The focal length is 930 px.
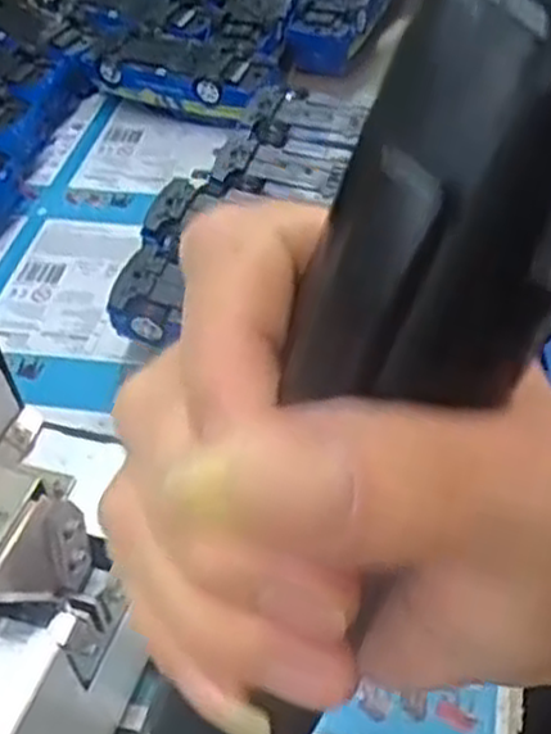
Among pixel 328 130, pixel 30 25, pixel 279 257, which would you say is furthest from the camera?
pixel 30 25

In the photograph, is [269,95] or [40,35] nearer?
[269,95]

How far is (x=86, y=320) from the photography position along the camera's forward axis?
0.515 meters

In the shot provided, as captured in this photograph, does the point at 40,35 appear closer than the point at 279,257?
No

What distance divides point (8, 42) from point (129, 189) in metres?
0.166

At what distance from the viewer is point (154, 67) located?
62.7 centimetres

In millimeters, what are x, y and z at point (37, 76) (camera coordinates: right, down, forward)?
(-162, -198, 631)

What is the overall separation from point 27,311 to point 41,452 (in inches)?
7.65

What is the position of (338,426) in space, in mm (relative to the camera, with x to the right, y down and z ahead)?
(9, 8, 129)

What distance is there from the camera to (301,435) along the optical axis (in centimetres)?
12.6

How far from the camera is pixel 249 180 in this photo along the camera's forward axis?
1.716ft

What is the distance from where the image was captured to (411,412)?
0.134m

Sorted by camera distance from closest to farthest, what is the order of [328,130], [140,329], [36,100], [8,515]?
[8,515], [140,329], [328,130], [36,100]

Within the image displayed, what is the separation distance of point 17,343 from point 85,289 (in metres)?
0.050

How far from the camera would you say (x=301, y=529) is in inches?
4.77

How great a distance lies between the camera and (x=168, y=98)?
62.5 cm

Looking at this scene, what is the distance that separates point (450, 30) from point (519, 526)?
0.075m

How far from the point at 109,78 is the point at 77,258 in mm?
158

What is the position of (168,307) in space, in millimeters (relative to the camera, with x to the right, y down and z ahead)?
(-51, -29, 453)

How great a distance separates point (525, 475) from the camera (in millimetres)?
136

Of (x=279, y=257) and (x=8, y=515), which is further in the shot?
(x=8, y=515)

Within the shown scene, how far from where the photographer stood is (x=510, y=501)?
13.2 cm

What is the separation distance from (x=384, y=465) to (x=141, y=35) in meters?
0.590
